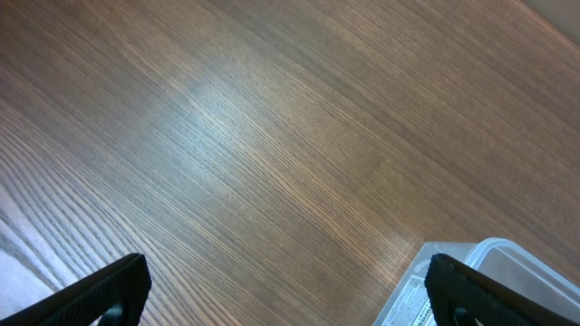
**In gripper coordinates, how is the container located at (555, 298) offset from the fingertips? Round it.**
Right: 11 inches; down: 8 inches; forward: 6 inches

